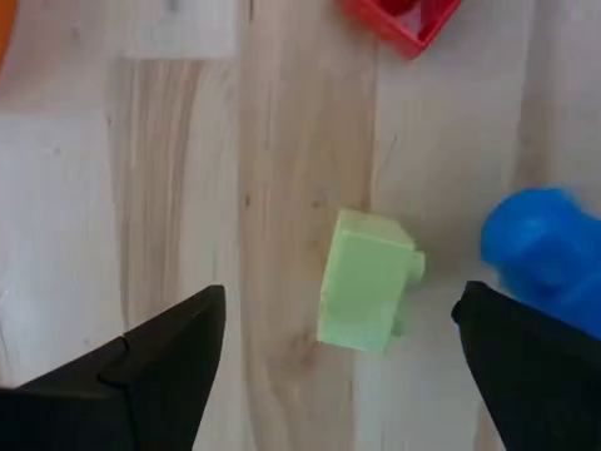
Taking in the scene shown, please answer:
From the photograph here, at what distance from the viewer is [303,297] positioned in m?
0.140

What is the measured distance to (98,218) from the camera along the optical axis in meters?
0.140

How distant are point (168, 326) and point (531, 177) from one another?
112mm

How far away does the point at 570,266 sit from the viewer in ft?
0.341

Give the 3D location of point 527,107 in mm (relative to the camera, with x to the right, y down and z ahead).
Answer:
(68, -35, 119)

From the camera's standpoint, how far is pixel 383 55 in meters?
0.120

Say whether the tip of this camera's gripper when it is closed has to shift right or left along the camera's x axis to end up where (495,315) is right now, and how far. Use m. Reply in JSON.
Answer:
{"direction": "right", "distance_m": 0.030}

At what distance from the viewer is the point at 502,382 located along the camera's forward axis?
3.27 inches

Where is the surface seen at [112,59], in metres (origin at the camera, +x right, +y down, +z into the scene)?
(-0.059, -0.052, 0.127)

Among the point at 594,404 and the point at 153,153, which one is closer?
the point at 594,404

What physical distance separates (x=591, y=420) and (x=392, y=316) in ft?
0.160

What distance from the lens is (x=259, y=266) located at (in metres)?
0.139

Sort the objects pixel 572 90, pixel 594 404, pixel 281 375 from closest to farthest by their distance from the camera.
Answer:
pixel 594 404
pixel 572 90
pixel 281 375

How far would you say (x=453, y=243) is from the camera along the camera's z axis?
0.429ft

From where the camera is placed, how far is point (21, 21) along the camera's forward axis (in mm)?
127

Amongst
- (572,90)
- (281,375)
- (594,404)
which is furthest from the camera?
(281,375)

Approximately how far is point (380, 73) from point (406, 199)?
3.9cm

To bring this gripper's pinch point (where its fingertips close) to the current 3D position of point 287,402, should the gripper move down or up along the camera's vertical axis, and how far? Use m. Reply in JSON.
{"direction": "down", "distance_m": 0.046}

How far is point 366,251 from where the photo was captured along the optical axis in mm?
102

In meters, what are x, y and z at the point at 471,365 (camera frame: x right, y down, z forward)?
(0.041, 0.034, 0.096)

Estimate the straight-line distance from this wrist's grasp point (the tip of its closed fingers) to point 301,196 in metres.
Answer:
0.039

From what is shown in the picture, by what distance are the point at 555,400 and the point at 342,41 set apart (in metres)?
0.104

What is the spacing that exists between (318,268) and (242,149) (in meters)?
0.046

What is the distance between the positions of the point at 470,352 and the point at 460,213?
0.048m

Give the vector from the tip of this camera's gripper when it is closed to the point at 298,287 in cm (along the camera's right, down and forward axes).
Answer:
(-1.2, 0.1, 3.0)

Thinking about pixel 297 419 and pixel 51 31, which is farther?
pixel 297 419
